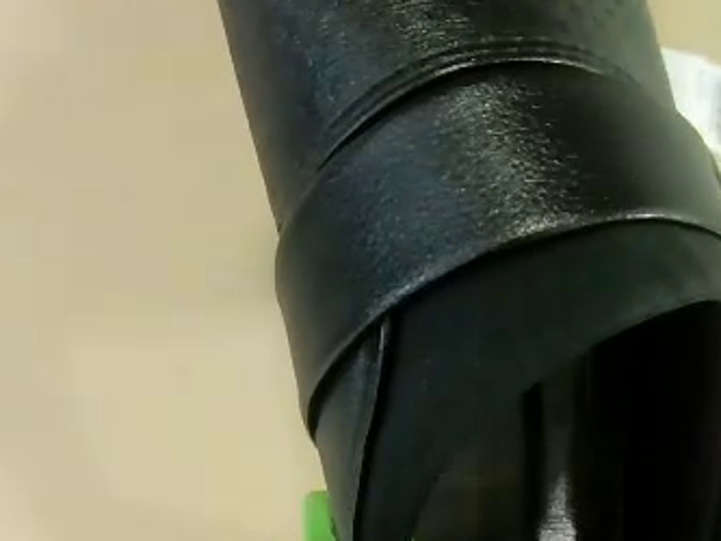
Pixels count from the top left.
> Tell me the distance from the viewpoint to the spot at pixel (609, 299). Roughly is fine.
9 cm
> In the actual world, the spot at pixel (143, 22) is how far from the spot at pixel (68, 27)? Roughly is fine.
4 cm
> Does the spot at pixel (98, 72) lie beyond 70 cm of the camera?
no
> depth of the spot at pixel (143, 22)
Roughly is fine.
35 cm
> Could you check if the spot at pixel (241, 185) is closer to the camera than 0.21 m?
no
